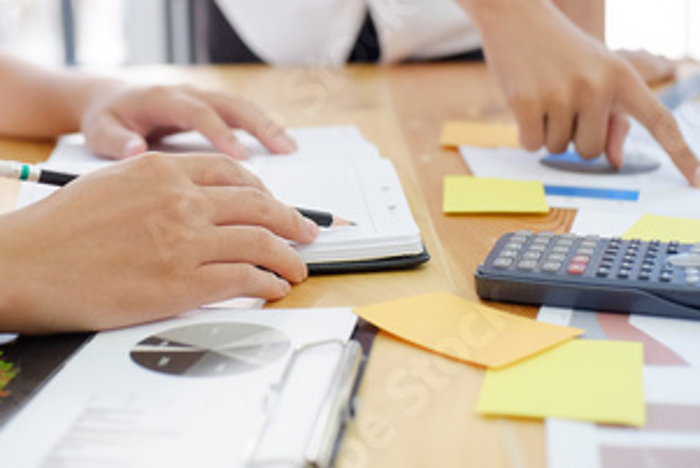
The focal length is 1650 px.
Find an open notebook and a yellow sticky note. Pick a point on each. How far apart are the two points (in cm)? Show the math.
Open notebook: at (308, 182), depth ≈ 84.5 cm
Yellow sticky note: at (466, 329), depth ≈ 65.5 cm
Difference across the image ≈ 8.2 cm
Depth difference = 84.5 − 65.5 = 19.0 cm
Straight-line distance = √(difference across the image² + depth difference²) = √(8.2² + 19.0²) = 20.7 cm
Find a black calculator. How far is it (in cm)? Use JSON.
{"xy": [656, 278], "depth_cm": 66.8}
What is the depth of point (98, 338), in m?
0.65
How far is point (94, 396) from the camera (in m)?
0.60
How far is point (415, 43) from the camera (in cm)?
125.1
